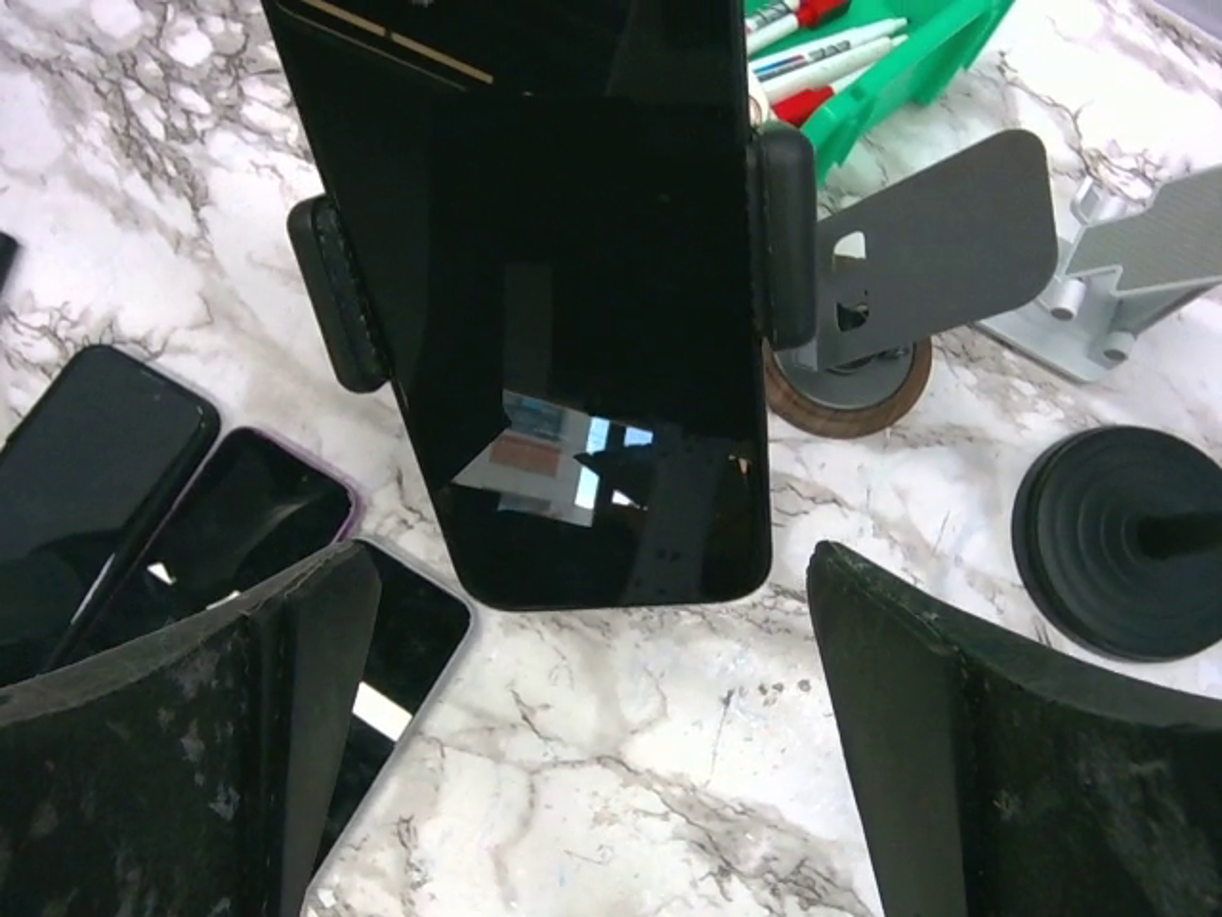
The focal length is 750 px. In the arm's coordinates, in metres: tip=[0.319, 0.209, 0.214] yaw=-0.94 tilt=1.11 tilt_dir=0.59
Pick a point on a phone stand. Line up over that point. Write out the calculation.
Phone stand: at (1121, 277)
Going straight down, the gripper lands at: (587, 564)
Error right in the picture ≈ 0.227 m
Error up in the picture ≈ 0.131 m
Picture right, in the arm's axes = (cos(yaw), sin(yaw)) = (cos(-0.94), sin(-0.94)) = (0.590, -0.808)
Picture up, in the arm's axes = (-sin(yaw), cos(yaw)) = (0.808, 0.590)
Move = error right × picture right + error up × picture up = 0.227 × (0.590, -0.808) + 0.131 × (0.808, 0.590) = (0.240, -0.106) m
Target = tip + move = (0.319, 0.209) + (0.240, -0.106) = (0.559, 0.103) m
Length of the move = √(0.240² + (-0.106)²) = 0.262 m
Already lined up (within 0.02 m)? 0.262 ≥ 0.02, so no
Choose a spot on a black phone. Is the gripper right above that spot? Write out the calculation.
Black phone: at (422, 629)
Going straight down, the gripper lands at: (587, 564)
Error right in the picture ≈ -0.068 m
Error up in the picture ≈ -0.006 m
Picture right, in the arm's axes = (cos(yaw), sin(yaw)) = (cos(-0.94), sin(-0.94)) = (0.590, -0.808)
Picture up, in the arm's axes = (-sin(yaw), cos(yaw)) = (0.808, 0.590)
Move = error right × picture right + error up × picture up = -0.068 × (0.590, -0.808) + (-0.006) × (0.808, 0.590) = (-0.045, 0.051) m
Target = tip + move = (0.319, 0.209) + (-0.045, 0.051) = (0.274, 0.260) m
Length of the move = √((-0.045)² + 0.051²) = 0.068 m
Lined up (within 0.02 m)? 0.068 ≥ 0.02, so no
